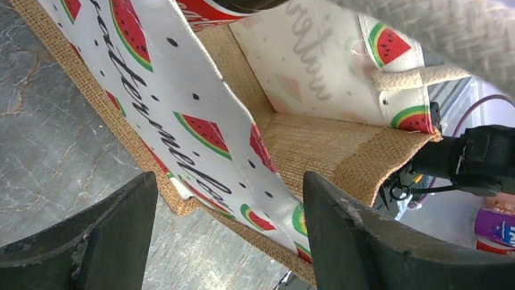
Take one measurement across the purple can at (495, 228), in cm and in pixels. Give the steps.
Physical span ≈ 6.2 cm
Opposite edges: (492, 241), (499, 213)
Span in the image = √((499 - 492)² + (241 - 213)²) = 29 px
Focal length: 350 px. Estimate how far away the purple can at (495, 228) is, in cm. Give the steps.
Depth = focal length × physical span / span in the image = 350 × 6.2 / 29 = 74.8 cm
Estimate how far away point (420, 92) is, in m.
0.21
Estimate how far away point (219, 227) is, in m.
0.32
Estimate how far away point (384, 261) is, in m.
0.07
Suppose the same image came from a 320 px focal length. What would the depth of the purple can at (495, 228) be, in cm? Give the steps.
Depth = focal length × physical span / span in the image = 320 × 6.2 / 29 = 68.4 cm
